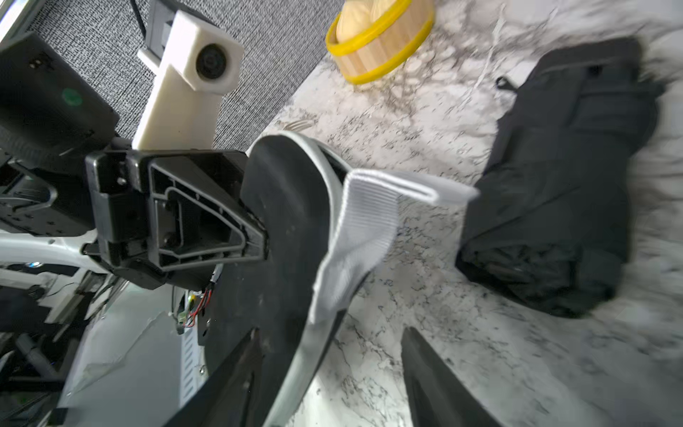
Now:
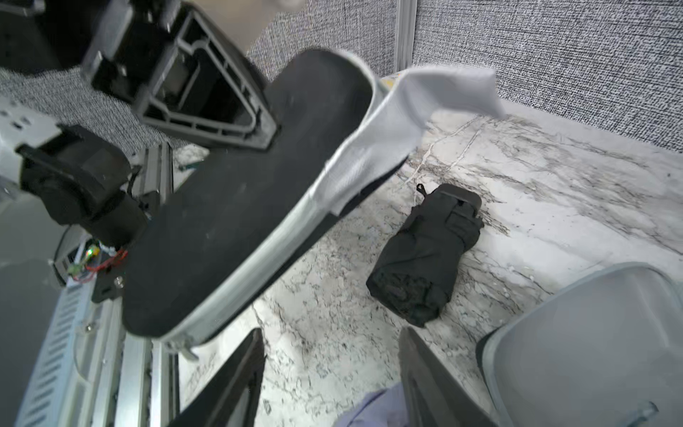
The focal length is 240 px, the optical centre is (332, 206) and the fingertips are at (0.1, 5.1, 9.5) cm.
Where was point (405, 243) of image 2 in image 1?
[500, 192]
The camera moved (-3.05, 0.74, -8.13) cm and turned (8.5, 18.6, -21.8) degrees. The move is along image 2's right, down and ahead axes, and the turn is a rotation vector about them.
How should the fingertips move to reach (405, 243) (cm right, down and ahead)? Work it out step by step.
Same point in image 1: (500, 192)
Lens distortion: small, but non-square pixels can throw off triangulation
Depth ≈ 25.2 cm
Right of the camera ≈ 7.7 cm
Down from the camera ≈ 3.6 cm
From the fingertips = (right, down, depth) - fingertips = (7.7, 3.6, 25.2) - (0.1, 5.1, 9.5) = (7.6, -1.5, 15.7) cm
Between the fingers? no
